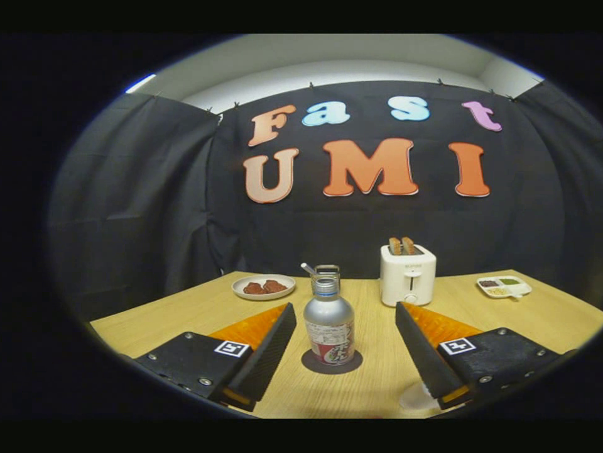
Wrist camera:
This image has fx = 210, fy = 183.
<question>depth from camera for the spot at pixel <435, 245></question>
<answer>684 mm, roughly.</answer>
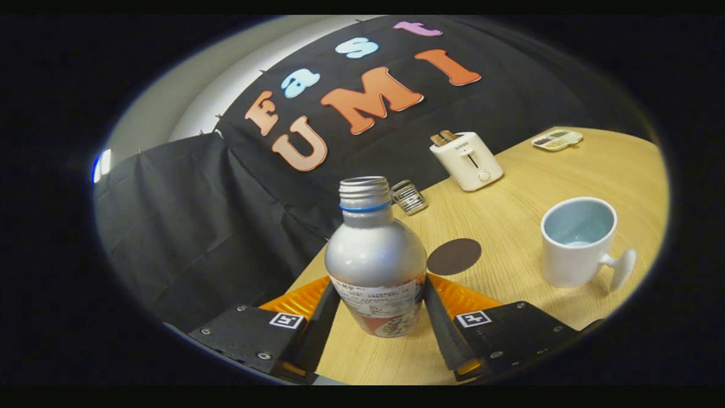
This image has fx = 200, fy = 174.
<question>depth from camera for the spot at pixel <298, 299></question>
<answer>97 mm, roughly.</answer>
